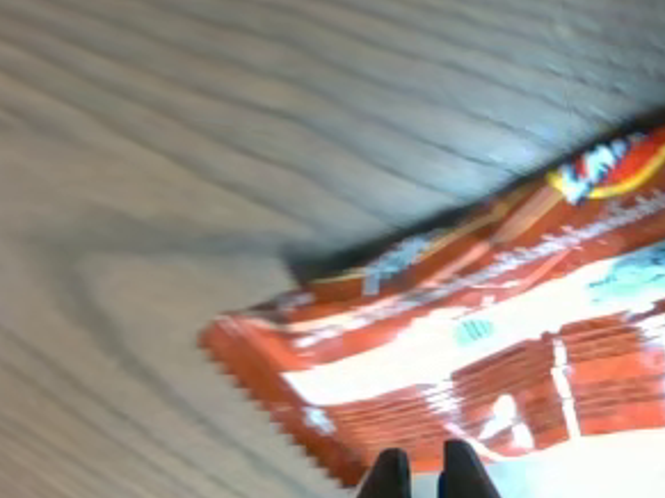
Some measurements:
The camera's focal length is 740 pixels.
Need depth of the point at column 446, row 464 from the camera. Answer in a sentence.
The image puts the point at column 446, row 464 at a depth of 8.5 centimetres.

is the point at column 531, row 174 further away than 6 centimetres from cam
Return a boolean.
True

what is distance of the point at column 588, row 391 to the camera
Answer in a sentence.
Relative to the camera, the point at column 588, row 391 sits at a depth of 13.6 centimetres.

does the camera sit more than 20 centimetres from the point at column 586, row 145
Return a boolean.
False

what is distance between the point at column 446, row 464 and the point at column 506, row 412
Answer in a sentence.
The point at column 446, row 464 and the point at column 506, row 412 are 6.9 centimetres apart.

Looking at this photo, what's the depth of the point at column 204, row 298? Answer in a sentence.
The z-distance from the camera to the point at column 204, row 298 is 19.7 centimetres.

